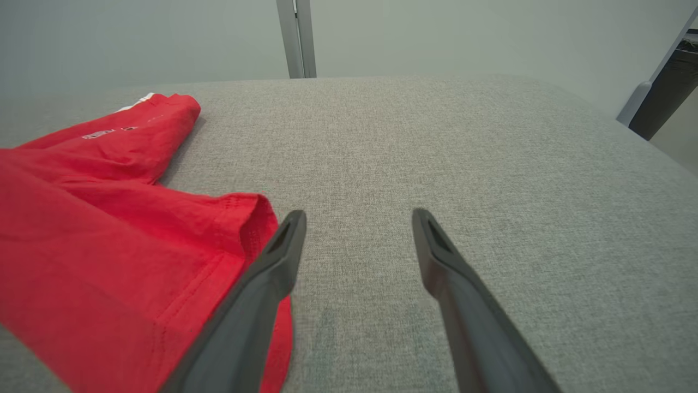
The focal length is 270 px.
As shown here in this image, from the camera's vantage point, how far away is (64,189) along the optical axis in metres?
0.147

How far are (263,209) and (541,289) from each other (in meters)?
0.160

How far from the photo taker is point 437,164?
21.5 centimetres

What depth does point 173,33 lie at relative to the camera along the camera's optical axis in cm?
59.8

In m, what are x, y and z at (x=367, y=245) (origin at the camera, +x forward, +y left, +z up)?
(0.163, -0.011, -0.030)

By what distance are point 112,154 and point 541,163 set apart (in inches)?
12.69

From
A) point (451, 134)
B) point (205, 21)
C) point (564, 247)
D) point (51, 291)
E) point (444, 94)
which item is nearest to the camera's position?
point (51, 291)

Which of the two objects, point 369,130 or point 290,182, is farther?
point 369,130

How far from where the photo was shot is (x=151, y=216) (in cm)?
15.3

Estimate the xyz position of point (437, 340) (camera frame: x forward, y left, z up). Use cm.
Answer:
(13.0, -4.2, -7.0)

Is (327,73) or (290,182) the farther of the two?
(327,73)

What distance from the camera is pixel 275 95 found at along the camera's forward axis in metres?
0.317

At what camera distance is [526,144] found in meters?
0.236

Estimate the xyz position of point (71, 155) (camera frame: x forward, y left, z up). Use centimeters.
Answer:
(16.9, 18.3, 2.6)

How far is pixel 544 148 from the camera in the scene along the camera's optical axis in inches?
9.16

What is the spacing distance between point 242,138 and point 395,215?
155 millimetres

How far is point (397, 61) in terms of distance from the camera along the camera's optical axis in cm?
65.9

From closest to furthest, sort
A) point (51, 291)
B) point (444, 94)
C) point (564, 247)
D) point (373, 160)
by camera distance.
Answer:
point (51, 291), point (564, 247), point (373, 160), point (444, 94)

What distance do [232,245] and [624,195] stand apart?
0.273 m

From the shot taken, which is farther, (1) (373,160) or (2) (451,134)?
(2) (451,134)

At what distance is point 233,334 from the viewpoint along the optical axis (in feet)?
0.196

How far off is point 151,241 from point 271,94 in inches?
9.21

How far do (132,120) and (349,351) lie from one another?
0.265 meters
